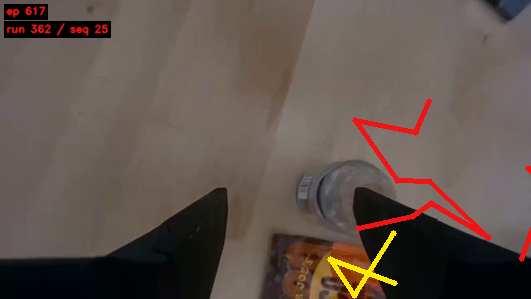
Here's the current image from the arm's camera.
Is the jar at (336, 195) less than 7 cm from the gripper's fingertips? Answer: yes
